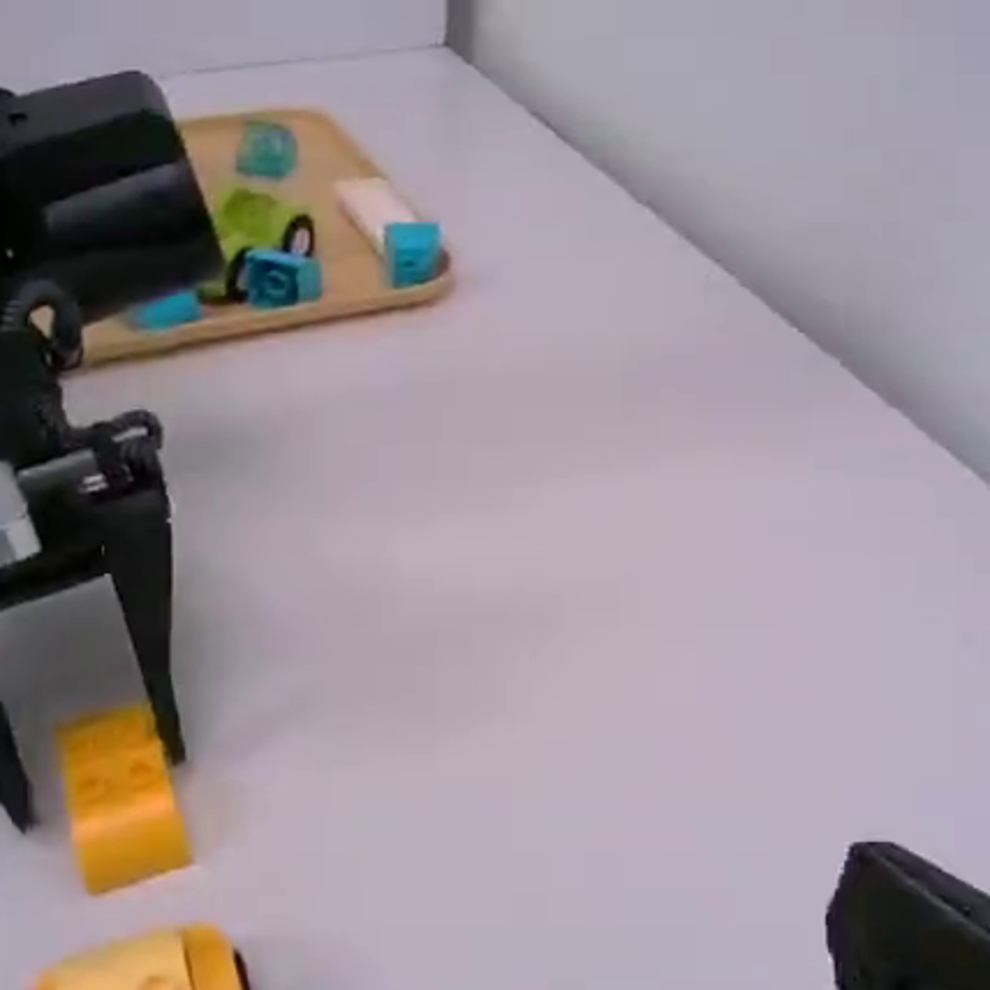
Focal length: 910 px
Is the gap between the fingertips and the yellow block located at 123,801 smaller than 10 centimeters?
No.

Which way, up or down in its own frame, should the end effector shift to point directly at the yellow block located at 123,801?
Down.

